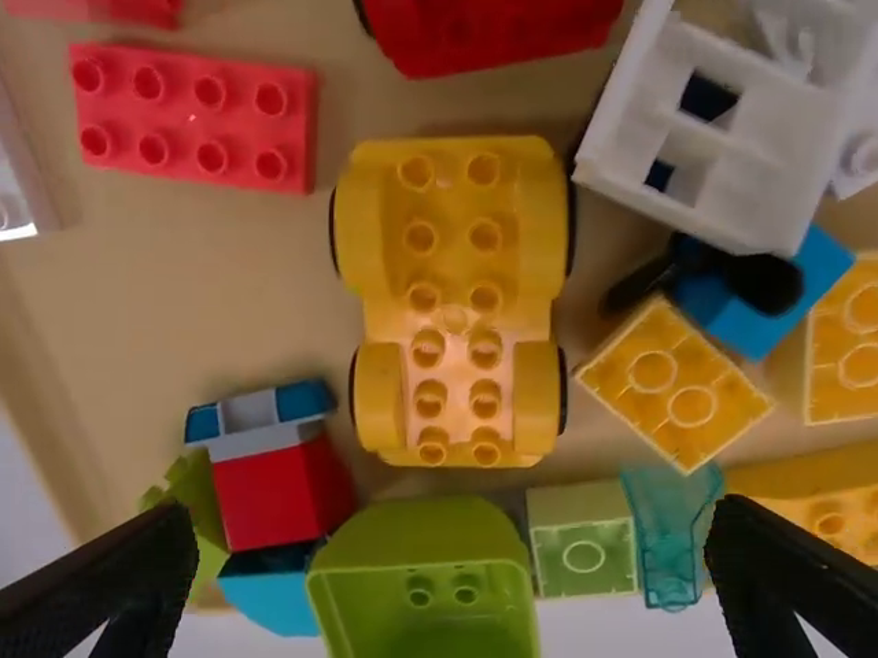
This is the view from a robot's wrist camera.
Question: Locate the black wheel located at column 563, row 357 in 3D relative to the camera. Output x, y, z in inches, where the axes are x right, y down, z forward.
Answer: 1.3, 0.3, 6.0

